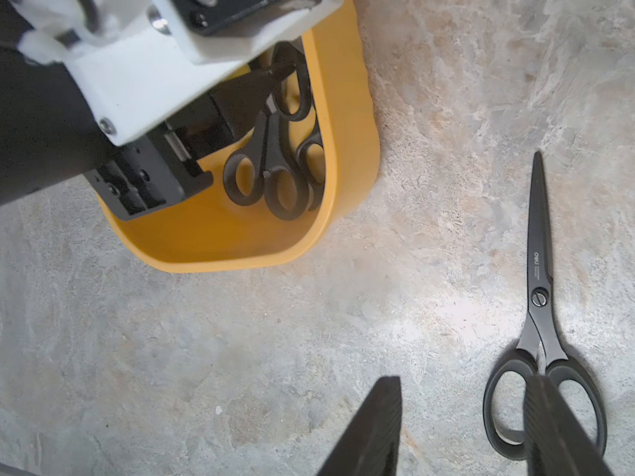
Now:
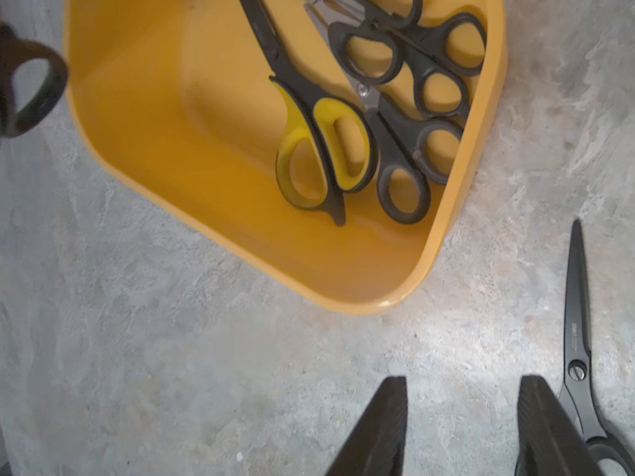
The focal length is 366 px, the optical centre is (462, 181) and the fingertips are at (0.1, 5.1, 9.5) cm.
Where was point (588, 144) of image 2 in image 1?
[548, 75]
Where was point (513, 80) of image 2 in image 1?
[475, 13]
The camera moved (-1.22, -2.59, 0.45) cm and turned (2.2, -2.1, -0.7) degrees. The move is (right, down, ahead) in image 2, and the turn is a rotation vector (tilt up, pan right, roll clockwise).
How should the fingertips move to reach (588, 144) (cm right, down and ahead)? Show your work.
In image 1: (548, 75)
Lens distortion: small, but non-square pixels can throw off triangulation
Depth ≈ 18.7 cm
Right of the camera = (x - centre x) × depth / focal length = (588 - 462) × 18.7 / 366 = 6.4 cm
Down from the camera = (y - centre y) × depth / focal length = (144 - 181) × 18.7 / 366 = -1.9 cm
From the fingertips = (right, down, depth) - fingertips = (6.4, -1.9, 18.7) - (0.1, 5.1, 9.5) = (6.3, -7.0, 9.2) cm
Between the fingers? no
